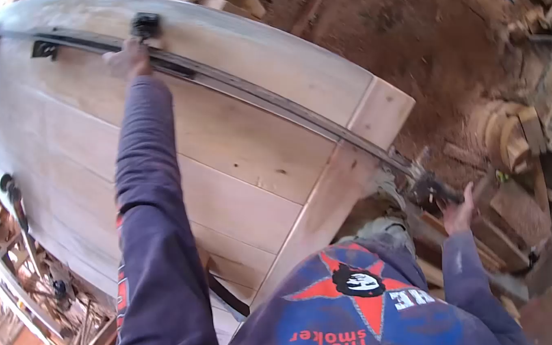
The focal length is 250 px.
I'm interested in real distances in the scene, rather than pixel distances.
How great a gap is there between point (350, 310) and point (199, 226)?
430mm

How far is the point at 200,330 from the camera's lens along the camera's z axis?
179mm

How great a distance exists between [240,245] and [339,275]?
315 millimetres

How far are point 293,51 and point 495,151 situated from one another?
1.162 metres

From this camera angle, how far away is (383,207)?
56.9cm

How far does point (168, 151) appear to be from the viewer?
0.319 m

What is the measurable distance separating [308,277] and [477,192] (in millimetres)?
1366

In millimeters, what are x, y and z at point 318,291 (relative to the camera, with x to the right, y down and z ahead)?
(51, 149, 286)

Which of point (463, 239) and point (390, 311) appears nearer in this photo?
point (390, 311)

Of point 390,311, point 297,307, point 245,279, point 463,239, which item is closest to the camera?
point 390,311

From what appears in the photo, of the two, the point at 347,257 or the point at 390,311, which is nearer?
the point at 390,311

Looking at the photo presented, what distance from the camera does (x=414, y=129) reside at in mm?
1173

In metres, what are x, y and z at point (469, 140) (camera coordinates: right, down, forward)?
(1.037, -0.205, 1.056)

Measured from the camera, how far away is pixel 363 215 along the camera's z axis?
22.80 inches

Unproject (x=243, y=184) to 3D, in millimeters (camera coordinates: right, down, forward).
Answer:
(-70, 26, 526)

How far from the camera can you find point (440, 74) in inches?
41.98

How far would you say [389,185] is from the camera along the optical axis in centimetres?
69.6

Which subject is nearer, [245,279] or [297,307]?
[297,307]

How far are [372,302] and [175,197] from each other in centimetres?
26.1

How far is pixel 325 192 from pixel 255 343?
0.357 m

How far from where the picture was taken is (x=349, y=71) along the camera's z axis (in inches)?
16.22

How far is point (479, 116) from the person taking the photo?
3.310ft

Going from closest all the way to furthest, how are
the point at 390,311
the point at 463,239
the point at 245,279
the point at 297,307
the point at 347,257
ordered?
the point at 390,311 → the point at 297,307 → the point at 347,257 → the point at 463,239 → the point at 245,279
